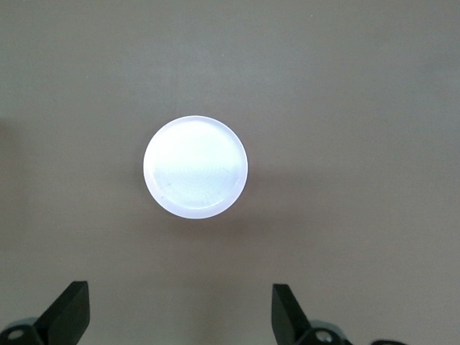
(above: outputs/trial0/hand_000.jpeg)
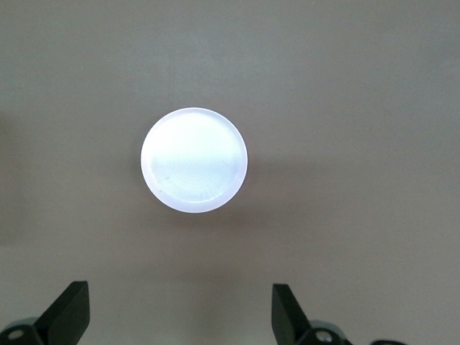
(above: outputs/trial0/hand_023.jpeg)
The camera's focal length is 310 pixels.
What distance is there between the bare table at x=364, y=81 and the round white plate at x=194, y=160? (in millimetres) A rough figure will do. 320
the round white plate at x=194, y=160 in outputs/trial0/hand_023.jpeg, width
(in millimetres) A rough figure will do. 186
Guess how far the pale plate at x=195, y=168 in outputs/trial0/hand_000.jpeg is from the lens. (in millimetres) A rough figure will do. 565
